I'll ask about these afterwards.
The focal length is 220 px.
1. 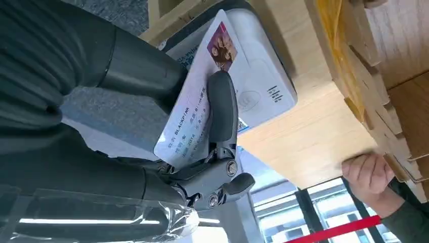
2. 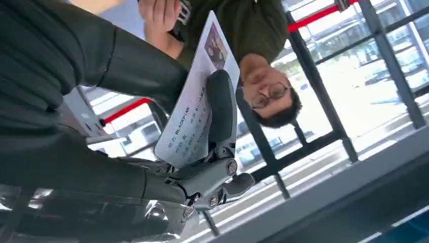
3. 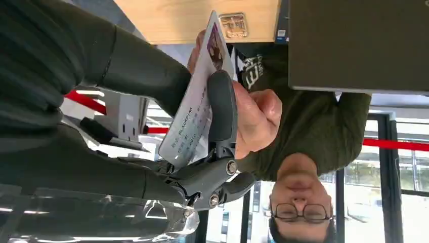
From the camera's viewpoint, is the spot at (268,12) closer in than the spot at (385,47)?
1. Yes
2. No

2

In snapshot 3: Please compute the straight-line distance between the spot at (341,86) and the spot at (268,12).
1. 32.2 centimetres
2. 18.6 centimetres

1

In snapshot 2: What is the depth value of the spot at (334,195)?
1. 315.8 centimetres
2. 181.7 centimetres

1

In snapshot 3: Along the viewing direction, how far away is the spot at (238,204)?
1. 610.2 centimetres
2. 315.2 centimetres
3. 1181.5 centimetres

2

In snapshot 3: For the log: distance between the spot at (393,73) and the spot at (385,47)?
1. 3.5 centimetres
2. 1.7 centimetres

1

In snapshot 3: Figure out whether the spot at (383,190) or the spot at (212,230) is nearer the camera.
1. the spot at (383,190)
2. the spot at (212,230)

1

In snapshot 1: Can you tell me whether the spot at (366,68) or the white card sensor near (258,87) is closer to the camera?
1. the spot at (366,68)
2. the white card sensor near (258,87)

1

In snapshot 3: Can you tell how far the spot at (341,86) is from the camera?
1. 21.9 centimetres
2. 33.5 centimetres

1

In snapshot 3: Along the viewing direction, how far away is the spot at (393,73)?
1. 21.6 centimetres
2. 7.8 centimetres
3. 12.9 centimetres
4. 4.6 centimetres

1

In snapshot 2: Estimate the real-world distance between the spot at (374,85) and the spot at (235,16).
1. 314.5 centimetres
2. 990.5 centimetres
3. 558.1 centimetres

1

